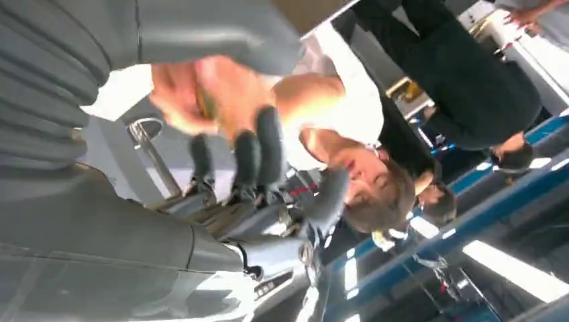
Input: The spot at x=396, y=92 or the spot at x=105, y=143, farther from camera?
Output: the spot at x=396, y=92
Input: Between the spot at x=396, y=92 and the spot at x=406, y=103, how far is it, in feet?
Output: 0.5 ft
Input: Checking: how far is the spot at x=471, y=20 from my camera right now, in feet?
Output: 7.0 ft
